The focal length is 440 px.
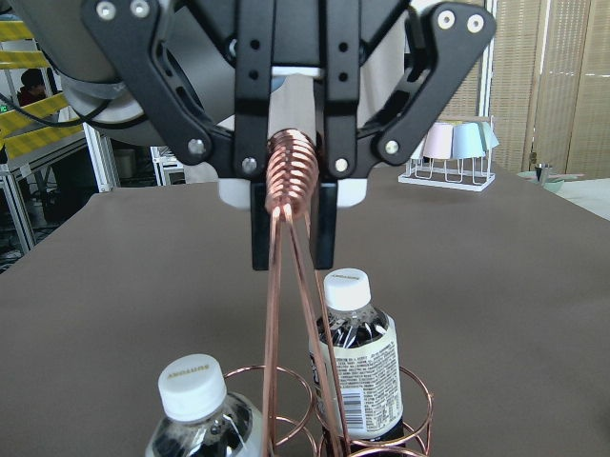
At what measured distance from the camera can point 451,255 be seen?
787mm

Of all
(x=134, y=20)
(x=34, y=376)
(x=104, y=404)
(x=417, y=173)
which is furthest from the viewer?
(x=417, y=173)

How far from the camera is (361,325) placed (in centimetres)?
29.2

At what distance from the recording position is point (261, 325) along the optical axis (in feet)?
2.062

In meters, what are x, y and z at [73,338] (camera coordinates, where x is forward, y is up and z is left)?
(0.629, -0.159, 0.332)

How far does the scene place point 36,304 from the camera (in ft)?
2.399

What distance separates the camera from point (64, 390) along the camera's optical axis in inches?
20.77

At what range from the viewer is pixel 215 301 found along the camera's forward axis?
2.297ft

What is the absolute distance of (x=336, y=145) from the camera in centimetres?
15.2

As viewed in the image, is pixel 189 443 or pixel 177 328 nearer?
pixel 189 443

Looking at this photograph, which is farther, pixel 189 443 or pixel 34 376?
pixel 34 376

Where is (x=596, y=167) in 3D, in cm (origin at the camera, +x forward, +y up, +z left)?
(206.9, 28.3, -136.5)

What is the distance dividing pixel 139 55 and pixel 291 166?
0.188 ft

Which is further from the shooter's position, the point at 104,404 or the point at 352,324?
the point at 104,404

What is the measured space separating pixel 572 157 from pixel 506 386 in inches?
76.32

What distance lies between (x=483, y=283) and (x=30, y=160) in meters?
2.094

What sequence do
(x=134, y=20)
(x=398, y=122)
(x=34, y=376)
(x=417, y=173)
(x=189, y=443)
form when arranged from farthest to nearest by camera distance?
1. (x=417, y=173)
2. (x=34, y=376)
3. (x=189, y=443)
4. (x=398, y=122)
5. (x=134, y=20)

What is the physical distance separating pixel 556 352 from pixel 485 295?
5.62 inches

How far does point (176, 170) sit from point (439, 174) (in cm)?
117.3

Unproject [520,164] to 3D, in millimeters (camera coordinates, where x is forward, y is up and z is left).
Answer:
(1818, 260, -886)

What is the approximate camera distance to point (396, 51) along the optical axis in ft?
5.956

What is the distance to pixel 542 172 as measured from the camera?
1240 millimetres

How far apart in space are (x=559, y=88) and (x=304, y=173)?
6.790ft
